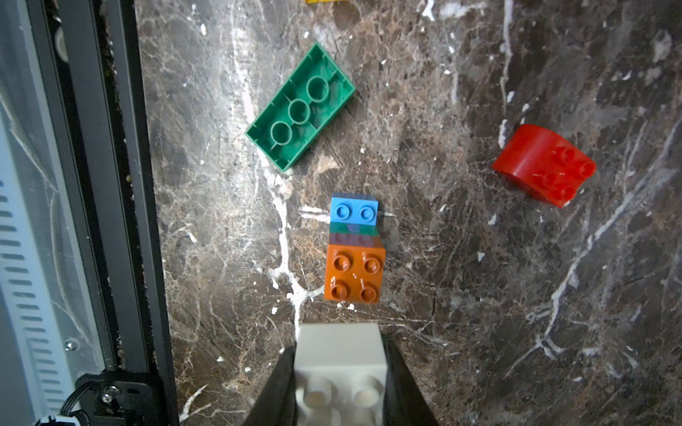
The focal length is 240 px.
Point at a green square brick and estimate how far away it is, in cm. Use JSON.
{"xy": [318, 89], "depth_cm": 14.2}
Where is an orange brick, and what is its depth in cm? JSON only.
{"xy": [353, 263], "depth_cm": 12.7}
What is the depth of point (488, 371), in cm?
22.4
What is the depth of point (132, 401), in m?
0.23
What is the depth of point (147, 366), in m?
0.22
